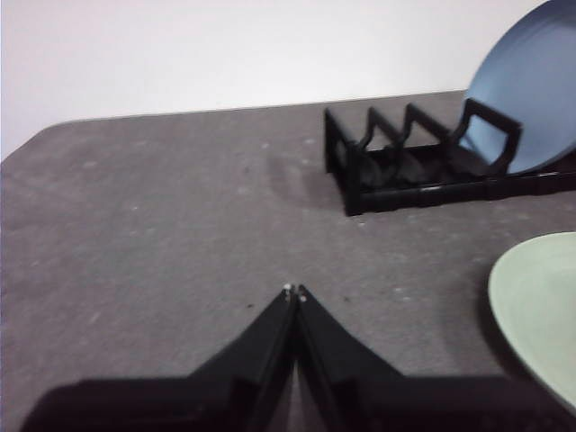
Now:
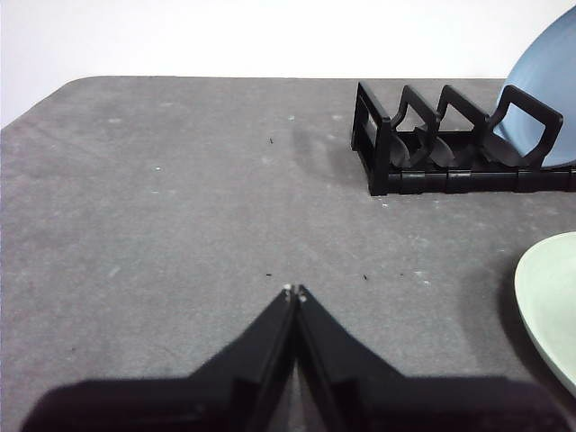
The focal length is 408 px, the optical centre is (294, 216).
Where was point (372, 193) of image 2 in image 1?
[348, 214]
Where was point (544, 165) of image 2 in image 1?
[510, 172]
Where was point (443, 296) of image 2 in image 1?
[423, 311]
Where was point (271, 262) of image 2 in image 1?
[252, 292]
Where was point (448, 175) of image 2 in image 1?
[419, 189]
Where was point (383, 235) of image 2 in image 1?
[362, 255]
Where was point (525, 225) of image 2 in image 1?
[497, 232]
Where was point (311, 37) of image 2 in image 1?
[279, 66]
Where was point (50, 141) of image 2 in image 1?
[26, 190]
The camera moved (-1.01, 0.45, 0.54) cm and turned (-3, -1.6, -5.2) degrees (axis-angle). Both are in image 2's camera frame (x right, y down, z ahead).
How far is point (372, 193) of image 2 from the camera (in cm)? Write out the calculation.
Match in image 1: (348, 214)
Lens distortion: small
Corrected for the turn = (348, 214) rotated by (3, 1.6, 5.2) degrees = (361, 198)
Shift in x = 361 - 372 = -11 px
Pixels from centre = 361 - 294 = 67 px
Depth = (focal length * move right - pixels from centre * move ahead) / shift = (408 * (-1.01) - 67 * 0.54) / (-11) = (-412.08 - 36.18) / (-11) = -448.26 / (-11) = 40.8 cm
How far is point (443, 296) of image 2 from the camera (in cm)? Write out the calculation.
Match in image 1: (423, 311)
Lens distortion: small
Corrected for the turn = (423, 311) rotated by (3, 1.6, 5.2) degrees = (426, 301)
Shift in x = 426 - 443 = -17 px
Pixels from centre = 426 - 294 = 132 px
Depth = (focal length * move right - pixels from centre * move ahead) / shift = (408 * (-1.01) - 132 * 0.54) / (-17) = (-412.08 - 71.28) / (-17) = -483.36 / (-17) = 28.4 cm
